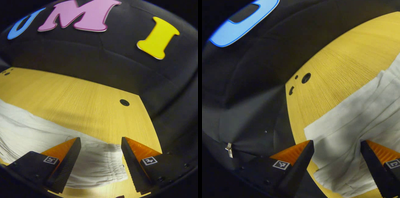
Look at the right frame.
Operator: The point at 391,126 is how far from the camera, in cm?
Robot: 10.1 cm
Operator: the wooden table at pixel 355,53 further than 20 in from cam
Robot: No
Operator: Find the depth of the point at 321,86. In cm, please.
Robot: 32.2 cm
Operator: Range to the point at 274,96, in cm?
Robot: 58.4 cm
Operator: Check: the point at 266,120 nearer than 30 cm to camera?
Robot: No
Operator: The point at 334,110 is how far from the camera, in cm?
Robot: 22.5 cm
